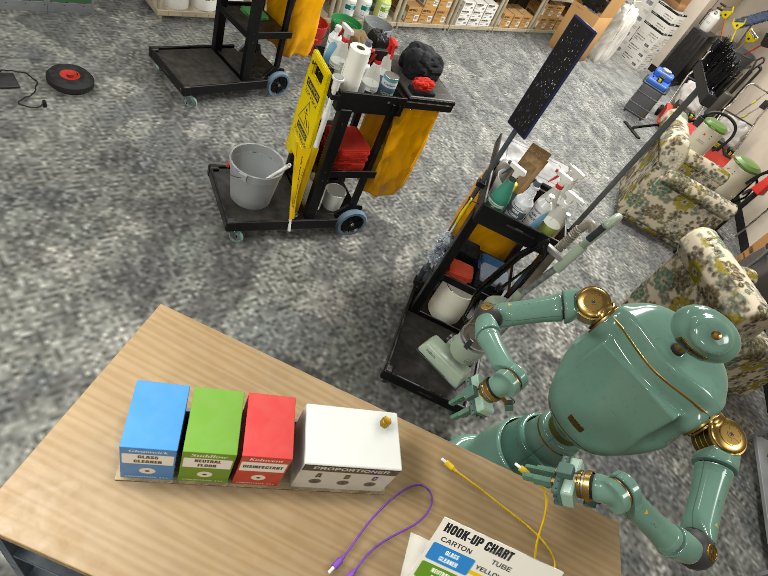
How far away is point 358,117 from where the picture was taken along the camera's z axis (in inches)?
115.64

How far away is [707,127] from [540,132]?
1.992m

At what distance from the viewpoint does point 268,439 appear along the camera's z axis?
1.136 metres

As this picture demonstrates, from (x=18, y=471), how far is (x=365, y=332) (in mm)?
1822

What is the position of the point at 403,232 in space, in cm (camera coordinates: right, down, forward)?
(13.0, -37.1, 342.4)

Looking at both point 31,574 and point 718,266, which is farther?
point 718,266

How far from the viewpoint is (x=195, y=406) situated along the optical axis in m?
1.125

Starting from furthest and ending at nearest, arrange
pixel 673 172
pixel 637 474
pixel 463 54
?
pixel 463 54, pixel 673 172, pixel 637 474

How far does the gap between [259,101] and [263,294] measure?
181.2 cm

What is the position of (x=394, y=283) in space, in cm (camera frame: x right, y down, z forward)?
(6.3, -2.7, 308.9)

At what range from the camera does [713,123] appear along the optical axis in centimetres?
557.5

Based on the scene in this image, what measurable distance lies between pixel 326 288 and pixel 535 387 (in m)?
1.330

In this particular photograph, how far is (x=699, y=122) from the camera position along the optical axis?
5.696 metres

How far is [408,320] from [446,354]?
0.940 feet

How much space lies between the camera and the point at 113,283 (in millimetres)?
2420

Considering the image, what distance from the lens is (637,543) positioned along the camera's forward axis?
2.544m

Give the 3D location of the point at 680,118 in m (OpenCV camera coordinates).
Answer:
(2.479, -1.417, 4.288)

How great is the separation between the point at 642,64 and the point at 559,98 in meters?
2.961

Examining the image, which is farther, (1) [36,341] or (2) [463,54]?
(2) [463,54]

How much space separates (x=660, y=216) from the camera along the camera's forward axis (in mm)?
4387

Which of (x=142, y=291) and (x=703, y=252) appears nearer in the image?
(x=142, y=291)

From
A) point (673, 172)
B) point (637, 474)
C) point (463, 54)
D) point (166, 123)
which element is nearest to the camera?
point (637, 474)

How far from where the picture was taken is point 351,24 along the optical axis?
473.4 centimetres
